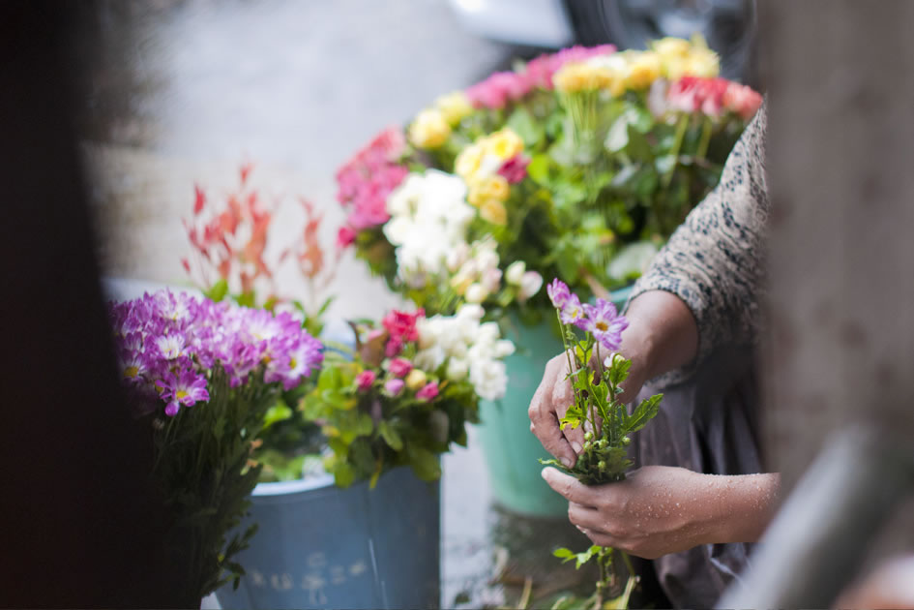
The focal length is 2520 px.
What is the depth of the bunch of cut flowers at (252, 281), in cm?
272.9
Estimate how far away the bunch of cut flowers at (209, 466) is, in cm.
237.6
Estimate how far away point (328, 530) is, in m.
2.601
